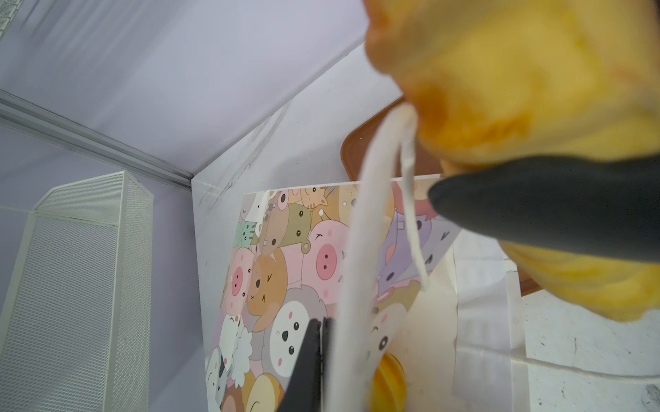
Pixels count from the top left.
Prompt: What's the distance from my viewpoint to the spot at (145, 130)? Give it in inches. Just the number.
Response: 18.4

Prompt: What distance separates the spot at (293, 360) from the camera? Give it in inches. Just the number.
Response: 6.4

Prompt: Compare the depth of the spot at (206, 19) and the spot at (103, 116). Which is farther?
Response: spot at (103, 116)

